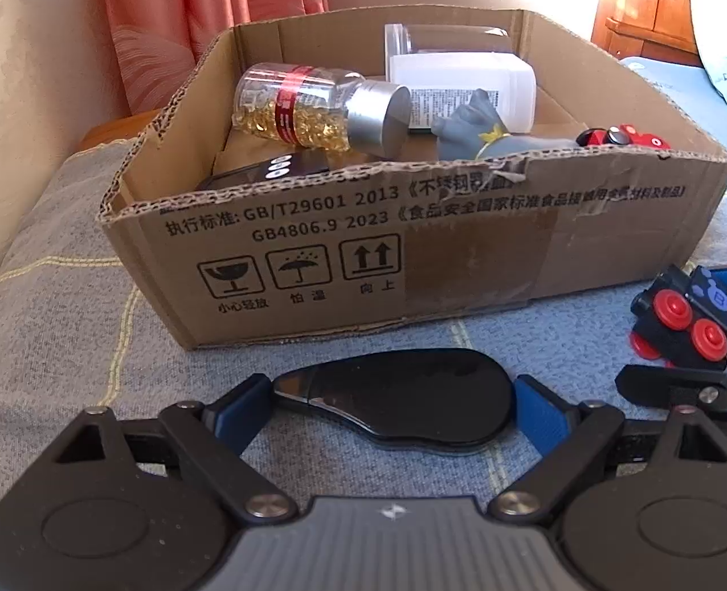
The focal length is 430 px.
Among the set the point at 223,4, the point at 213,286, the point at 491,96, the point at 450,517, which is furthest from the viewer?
the point at 223,4

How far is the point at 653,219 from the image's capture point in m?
0.14

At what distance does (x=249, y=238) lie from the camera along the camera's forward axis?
0.13 m

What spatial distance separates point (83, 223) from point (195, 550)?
24.8cm

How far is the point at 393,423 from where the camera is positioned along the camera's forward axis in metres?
0.13

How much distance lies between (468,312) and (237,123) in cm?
17.4

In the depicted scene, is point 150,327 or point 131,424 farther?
point 150,327

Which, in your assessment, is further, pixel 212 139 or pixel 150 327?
pixel 212 139

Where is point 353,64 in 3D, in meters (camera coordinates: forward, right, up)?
(0.312, -0.011, 0.188)

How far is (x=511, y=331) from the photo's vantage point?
0.17 meters

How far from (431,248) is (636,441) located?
3.51 inches

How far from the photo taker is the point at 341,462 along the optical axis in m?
0.14

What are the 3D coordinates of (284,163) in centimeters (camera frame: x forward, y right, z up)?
(19.2, -3.8, 6.2)

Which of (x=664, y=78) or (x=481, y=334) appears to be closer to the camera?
(x=481, y=334)

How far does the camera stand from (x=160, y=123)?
0.16 metres

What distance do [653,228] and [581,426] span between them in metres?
0.11

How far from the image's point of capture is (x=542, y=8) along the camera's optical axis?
2.738 feet

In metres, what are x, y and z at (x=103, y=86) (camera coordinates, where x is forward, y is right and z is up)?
(0.371, -0.299, 0.230)

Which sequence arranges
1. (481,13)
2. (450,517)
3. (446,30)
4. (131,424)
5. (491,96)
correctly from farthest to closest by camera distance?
(481,13)
(446,30)
(491,96)
(131,424)
(450,517)

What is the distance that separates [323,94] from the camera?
194mm

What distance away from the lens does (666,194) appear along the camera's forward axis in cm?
13.1

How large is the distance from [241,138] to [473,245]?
0.18 m

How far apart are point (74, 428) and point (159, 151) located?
12.3 centimetres
